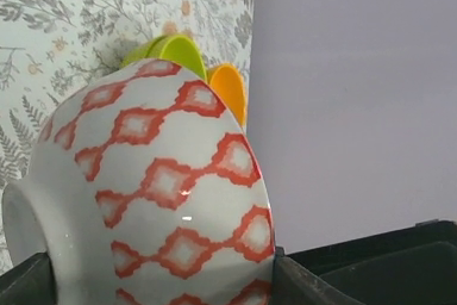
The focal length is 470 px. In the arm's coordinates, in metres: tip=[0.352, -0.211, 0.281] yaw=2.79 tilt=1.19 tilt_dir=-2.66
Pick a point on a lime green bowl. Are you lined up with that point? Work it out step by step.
Lime green bowl: pixel (171, 47)
Spot straight below the gripper: (162, 264)
Error right in the image ≈ 0.314 m
Error up in the image ≈ 0.147 m
Image right, in the arm's axes = (cos(yaw), sin(yaw)) = (cos(2.79), sin(2.79)) = (-0.939, 0.344)
Image up, in the arm's axes = (-sin(yaw), cos(yaw)) = (-0.344, -0.939)
Move = error right × image right + error up × image up = 0.314 × (-0.939, 0.344) + 0.147 × (-0.344, -0.939) = (-0.345, -0.030) m
Goal = tip + move = (0.352, -0.211) + (-0.345, -0.030) = (0.007, -0.241) m
Distance to move = √((-0.345)² + (-0.030)²) = 0.346 m
Lined up (within 0.02 m)? 0.346 ≥ 0.02, so no
